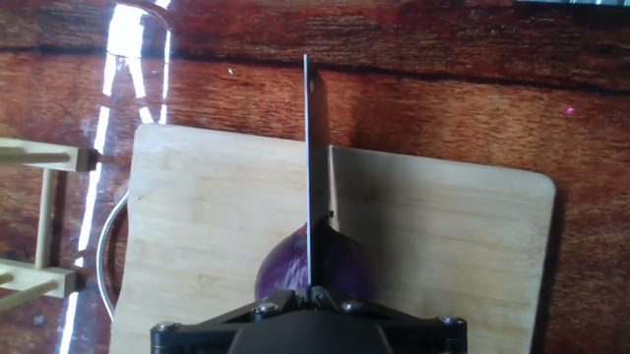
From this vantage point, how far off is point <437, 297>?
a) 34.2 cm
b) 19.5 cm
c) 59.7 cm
a)
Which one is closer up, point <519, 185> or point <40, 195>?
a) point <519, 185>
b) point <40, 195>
a)
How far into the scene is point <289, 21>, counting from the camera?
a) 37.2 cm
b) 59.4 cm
a)
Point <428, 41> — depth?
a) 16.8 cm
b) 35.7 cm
b)
